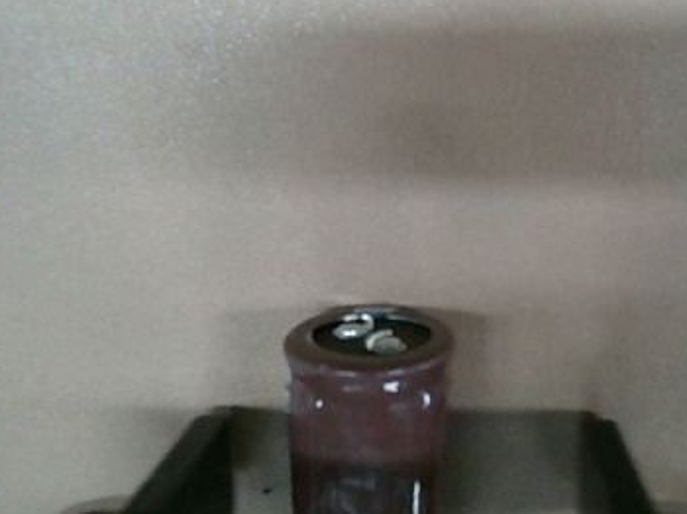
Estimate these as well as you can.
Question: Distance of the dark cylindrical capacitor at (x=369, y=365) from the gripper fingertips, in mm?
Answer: approx. 53 mm

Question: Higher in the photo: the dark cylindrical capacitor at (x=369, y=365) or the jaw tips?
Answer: the dark cylindrical capacitor at (x=369, y=365)

